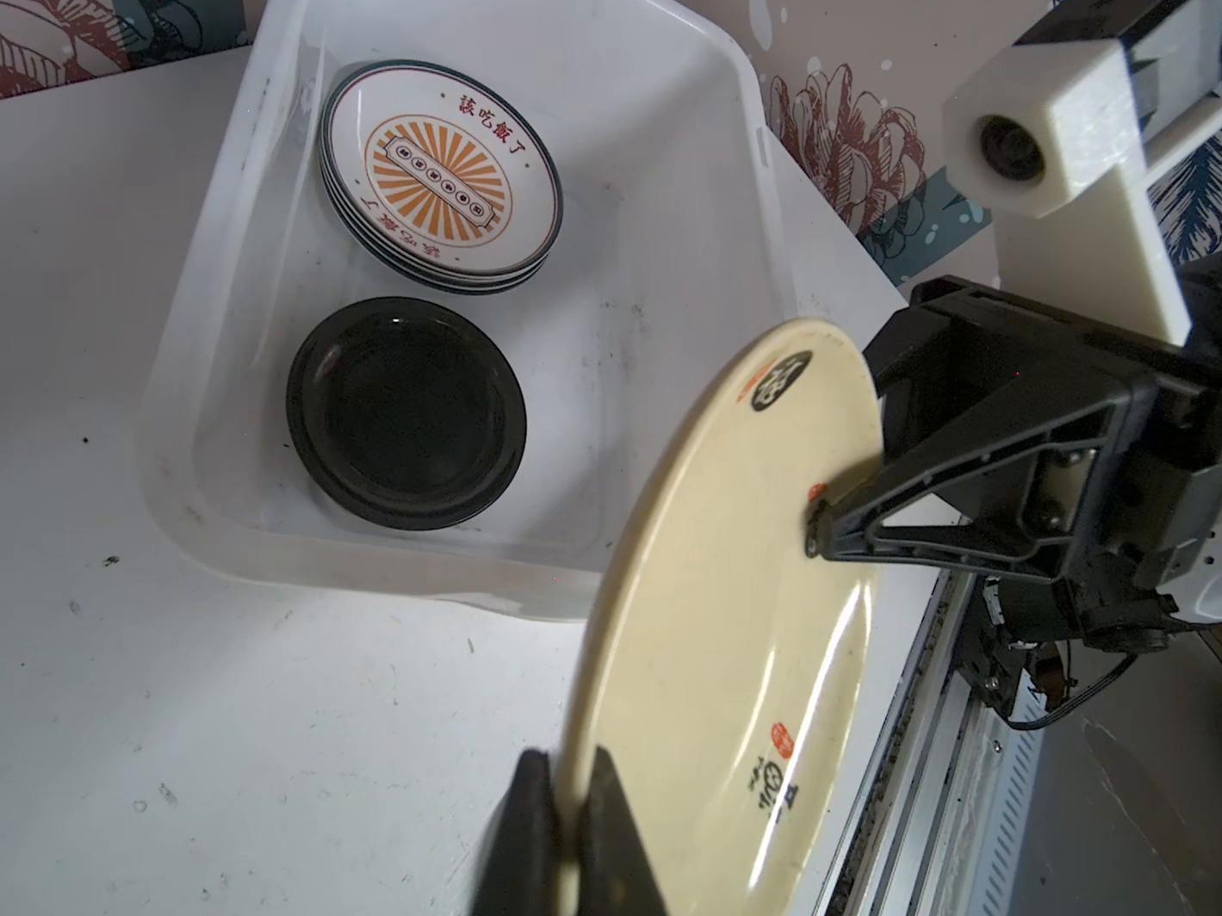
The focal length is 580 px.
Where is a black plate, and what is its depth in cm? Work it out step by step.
Position in the image: (406, 412)
Opposite edges: (287, 414), (525, 414)
Size in the image = 525 - 287 = 238 px
Actual size ≈ 14.9 cm
Distance from the camera = focal length * actual size / size in the image = 580 * 14.9 / 238 = 36.3 cm
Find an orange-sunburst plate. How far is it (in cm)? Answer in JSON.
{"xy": [441, 176], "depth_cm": 43.8}
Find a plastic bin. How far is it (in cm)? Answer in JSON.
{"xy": [632, 55], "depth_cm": 45.2}
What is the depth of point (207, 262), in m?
0.217
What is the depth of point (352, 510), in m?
0.333
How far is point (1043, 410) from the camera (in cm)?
15.8
